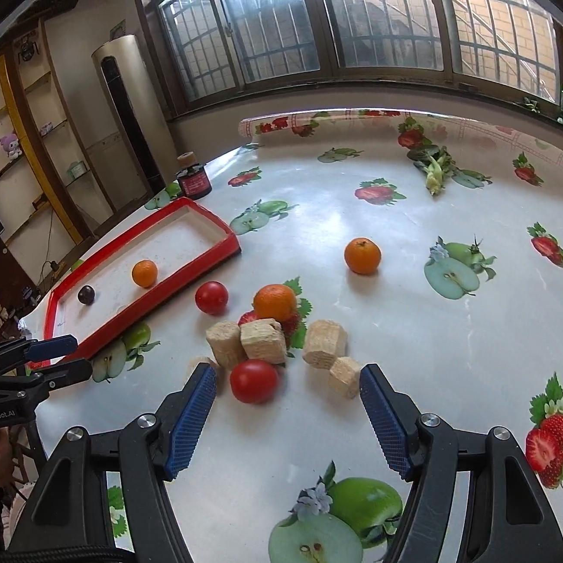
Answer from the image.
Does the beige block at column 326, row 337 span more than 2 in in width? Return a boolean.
False
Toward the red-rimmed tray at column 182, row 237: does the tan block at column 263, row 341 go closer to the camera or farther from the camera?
Farther.
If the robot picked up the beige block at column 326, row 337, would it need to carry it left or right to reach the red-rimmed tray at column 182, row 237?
Left.
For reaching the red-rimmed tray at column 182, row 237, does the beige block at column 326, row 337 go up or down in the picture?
Up.
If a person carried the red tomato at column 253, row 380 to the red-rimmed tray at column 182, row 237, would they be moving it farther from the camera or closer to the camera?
Farther.
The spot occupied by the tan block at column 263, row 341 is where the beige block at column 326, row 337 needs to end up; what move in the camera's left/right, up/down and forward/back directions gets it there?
Left 1.7 in; down 0.1 in; forward 0.1 in.
